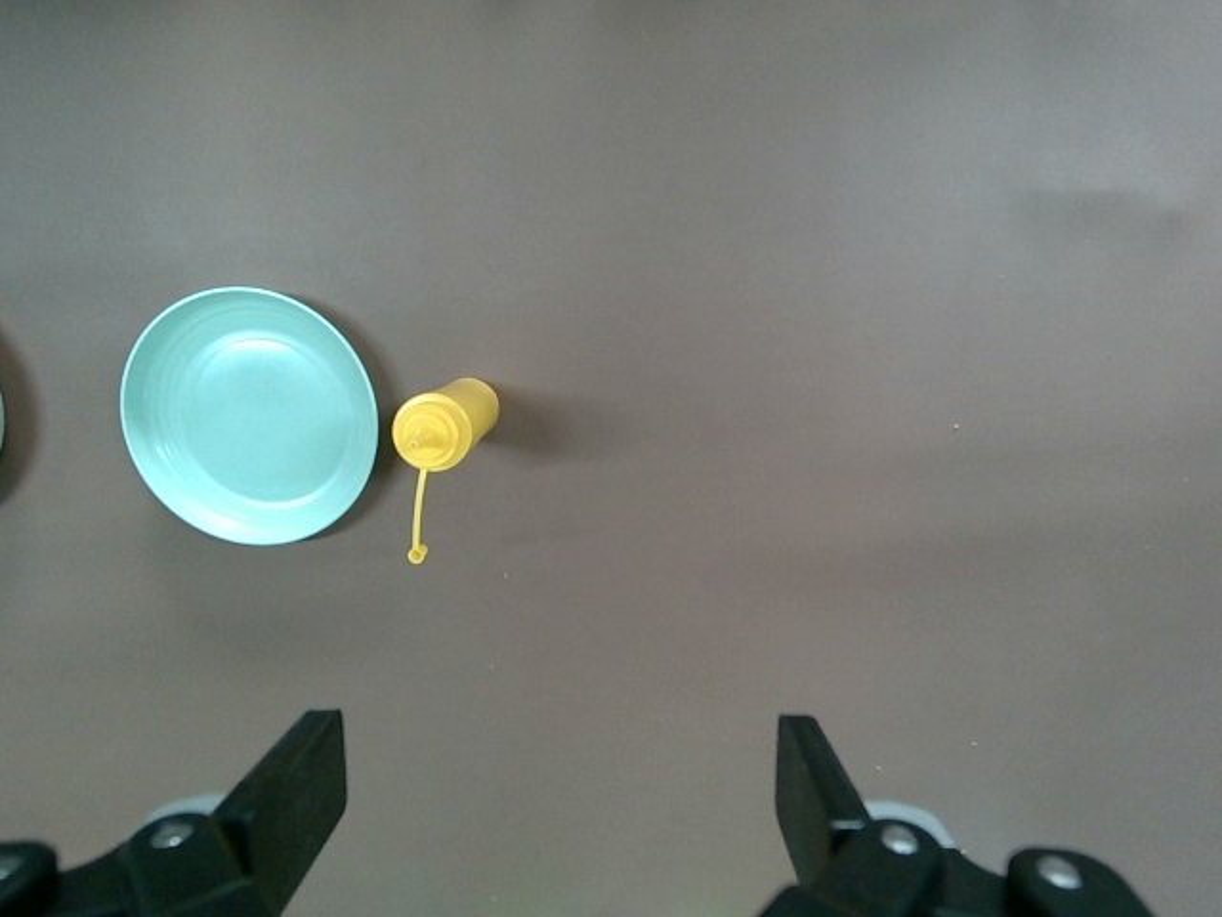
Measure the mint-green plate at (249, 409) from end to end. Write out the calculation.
True span ~ 19.7 cm
Opposite edges: (121, 415), (377, 415)
Span in the image = 377 - 121 = 256 px
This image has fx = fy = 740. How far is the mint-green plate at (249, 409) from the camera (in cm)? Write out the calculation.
Depth = focal length * true span / span in the image = 740 * 19.7 / 256 = 56.9 cm
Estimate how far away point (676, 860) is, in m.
0.664
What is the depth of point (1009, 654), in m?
0.621
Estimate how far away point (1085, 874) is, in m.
0.093
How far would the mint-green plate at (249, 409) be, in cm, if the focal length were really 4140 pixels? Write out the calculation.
Depth = focal length * true span / span in the image = 4140 * 19.7 / 256 = 318.6 cm
